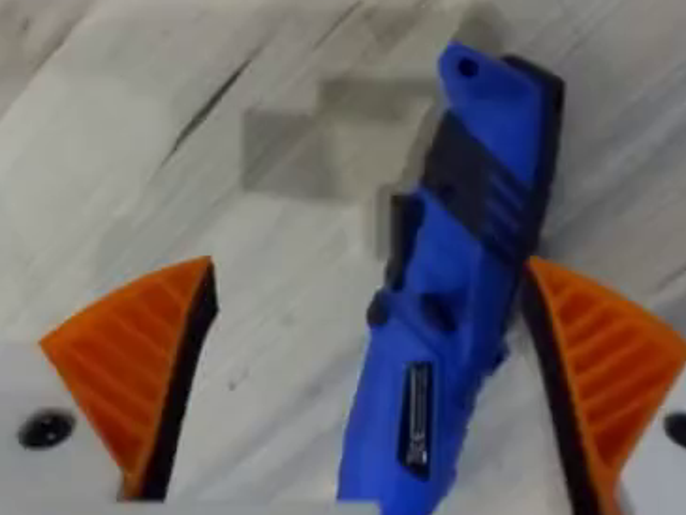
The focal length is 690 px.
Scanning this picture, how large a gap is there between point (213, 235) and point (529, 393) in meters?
0.155

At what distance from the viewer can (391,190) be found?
0.279m

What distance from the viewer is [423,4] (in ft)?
0.825

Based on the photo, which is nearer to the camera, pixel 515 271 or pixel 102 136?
pixel 515 271

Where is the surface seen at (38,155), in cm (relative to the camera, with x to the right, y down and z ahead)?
(-13.2, -4.5, 29.8)

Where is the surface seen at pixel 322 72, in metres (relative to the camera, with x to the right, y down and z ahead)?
(-0.008, -0.072, 0.266)

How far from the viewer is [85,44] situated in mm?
277

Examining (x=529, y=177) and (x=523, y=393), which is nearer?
(x=529, y=177)

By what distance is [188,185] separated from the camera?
0.960 ft

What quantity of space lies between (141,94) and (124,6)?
0.113ft

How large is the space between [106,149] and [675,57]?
0.746 feet

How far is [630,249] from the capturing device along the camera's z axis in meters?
0.272

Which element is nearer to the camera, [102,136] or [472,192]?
[472,192]

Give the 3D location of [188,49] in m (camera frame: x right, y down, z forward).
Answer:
(-0.061, -0.083, 0.271)

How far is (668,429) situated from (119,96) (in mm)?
242

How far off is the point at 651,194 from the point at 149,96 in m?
0.203

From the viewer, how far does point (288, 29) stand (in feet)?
0.860

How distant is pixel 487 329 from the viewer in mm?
240

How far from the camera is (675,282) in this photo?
0.901 ft

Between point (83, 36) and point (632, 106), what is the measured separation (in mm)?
216

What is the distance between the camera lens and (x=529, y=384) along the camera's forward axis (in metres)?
0.301
